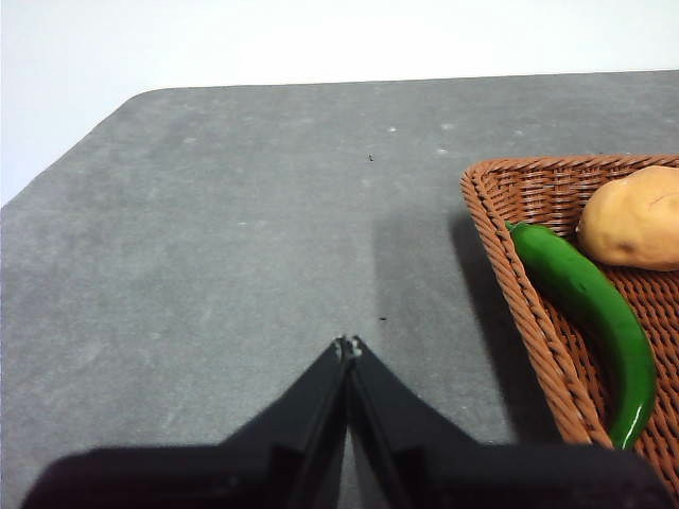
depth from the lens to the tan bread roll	28.3 cm.
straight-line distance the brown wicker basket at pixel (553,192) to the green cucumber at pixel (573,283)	9.9 cm.
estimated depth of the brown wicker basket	34.3 cm.
